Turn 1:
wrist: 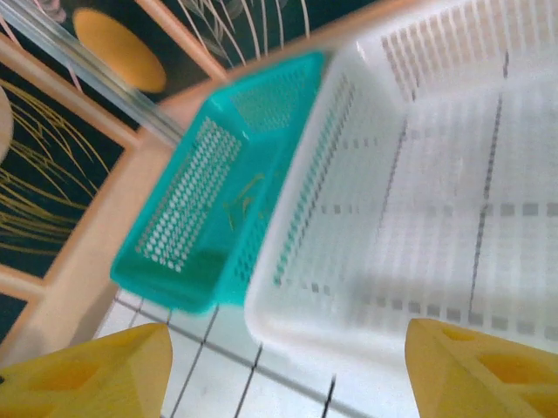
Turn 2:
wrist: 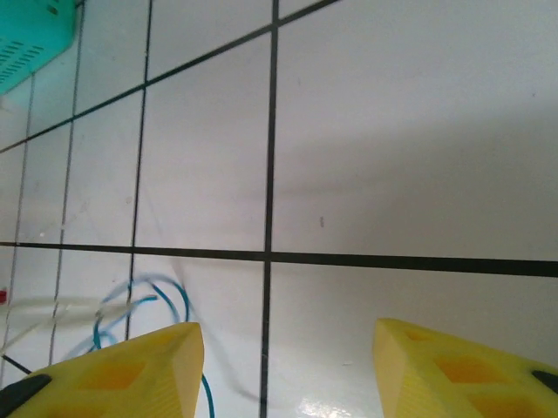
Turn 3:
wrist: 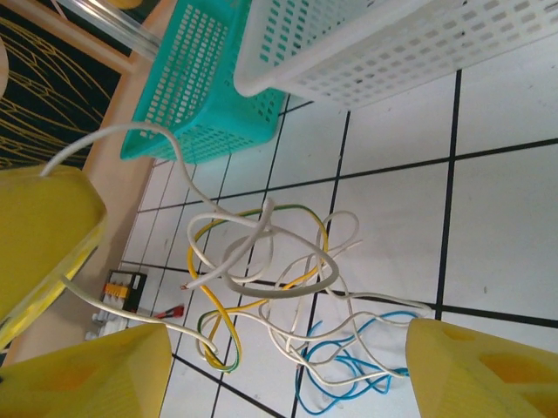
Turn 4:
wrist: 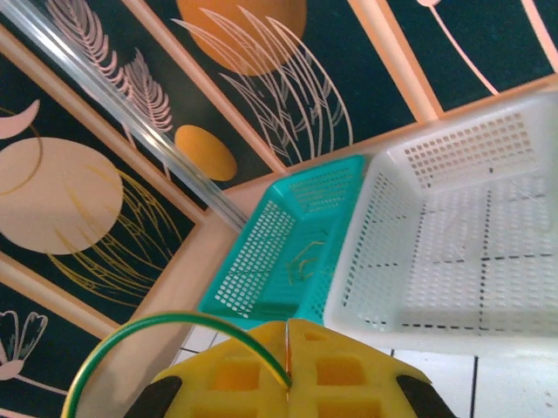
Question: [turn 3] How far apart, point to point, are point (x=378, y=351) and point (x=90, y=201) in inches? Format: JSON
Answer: {"value_in": 7.8}

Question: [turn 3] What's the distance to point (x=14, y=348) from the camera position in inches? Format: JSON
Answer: {"value_in": 23.9}

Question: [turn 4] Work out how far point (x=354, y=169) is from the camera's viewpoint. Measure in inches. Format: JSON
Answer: {"value_in": 24.9}

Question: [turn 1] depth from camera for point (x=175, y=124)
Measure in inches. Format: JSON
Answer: {"value_in": 31.3}

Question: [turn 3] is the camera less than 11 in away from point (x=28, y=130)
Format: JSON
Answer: {"value": false}

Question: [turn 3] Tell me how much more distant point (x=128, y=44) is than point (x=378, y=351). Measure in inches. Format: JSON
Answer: {"value_in": 21.0}

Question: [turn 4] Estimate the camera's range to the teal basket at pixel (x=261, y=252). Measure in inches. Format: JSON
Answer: {"value_in": 28.4}

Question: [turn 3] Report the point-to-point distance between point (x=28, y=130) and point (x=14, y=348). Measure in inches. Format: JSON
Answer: {"value_in": 15.7}

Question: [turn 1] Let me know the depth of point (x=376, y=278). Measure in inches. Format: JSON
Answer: {"value_in": 13.2}

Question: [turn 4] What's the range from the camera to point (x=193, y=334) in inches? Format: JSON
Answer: {"value_in": 30.5}

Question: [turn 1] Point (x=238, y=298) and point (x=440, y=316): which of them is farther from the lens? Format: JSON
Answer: {"value": "point (x=238, y=298)"}

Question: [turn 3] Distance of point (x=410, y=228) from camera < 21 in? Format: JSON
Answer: {"value": true}

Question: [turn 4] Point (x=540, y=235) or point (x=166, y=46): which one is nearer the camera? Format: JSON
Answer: {"value": "point (x=540, y=235)"}

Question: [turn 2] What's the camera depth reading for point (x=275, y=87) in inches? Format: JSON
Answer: {"value_in": 5.7}

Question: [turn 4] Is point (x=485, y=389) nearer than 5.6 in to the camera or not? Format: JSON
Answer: {"value": false}

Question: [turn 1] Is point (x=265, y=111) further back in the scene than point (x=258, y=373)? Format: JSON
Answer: {"value": true}

